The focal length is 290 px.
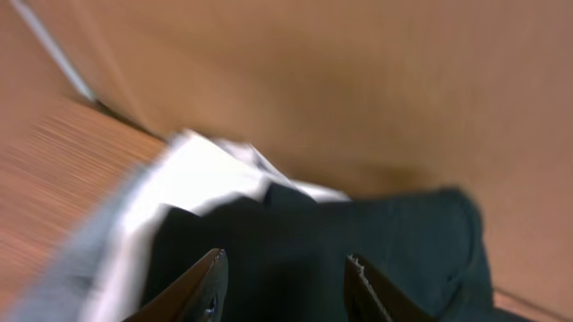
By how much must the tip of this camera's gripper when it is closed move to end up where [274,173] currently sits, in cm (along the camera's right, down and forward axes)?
(-1.2, -2.3, 17.6)

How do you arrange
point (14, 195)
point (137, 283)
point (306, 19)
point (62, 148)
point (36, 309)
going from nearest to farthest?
point (306, 19) < point (137, 283) < point (36, 309) < point (14, 195) < point (62, 148)

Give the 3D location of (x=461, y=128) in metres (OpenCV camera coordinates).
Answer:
(0.100, -0.020, 0.167)

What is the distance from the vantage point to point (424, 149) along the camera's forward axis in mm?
191

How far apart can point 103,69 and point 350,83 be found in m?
0.261

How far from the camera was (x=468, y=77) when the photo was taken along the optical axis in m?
0.141

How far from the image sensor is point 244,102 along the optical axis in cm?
23.0

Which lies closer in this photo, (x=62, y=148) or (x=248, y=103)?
(x=248, y=103)

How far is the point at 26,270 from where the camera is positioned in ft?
0.878

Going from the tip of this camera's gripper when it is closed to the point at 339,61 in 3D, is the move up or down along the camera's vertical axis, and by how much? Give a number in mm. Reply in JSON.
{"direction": "up", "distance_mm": 91}

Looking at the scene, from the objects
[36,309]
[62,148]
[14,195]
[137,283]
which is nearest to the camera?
[137,283]

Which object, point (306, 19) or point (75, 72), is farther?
point (75, 72)

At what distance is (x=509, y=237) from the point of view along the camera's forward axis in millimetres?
234

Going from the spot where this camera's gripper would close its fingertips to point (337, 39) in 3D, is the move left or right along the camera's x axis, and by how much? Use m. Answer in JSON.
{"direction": "right", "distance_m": 0.027}

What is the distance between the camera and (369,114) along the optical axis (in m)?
0.187

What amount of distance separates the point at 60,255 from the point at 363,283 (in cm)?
27.2

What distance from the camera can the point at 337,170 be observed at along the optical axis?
0.251m

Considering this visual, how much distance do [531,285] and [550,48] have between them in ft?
0.897

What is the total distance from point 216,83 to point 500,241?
0.269 meters

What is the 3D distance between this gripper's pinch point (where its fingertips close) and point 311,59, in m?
0.122

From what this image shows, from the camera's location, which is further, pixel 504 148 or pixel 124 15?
pixel 124 15

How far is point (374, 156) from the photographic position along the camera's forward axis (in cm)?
21.7

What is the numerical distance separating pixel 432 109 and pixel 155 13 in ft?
0.617

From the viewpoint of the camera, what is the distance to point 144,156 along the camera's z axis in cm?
34.9

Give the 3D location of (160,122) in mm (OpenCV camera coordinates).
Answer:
(-143, -45, 324)

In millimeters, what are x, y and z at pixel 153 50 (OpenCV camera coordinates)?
(-106, -88, 227)

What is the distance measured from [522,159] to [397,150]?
0.228ft
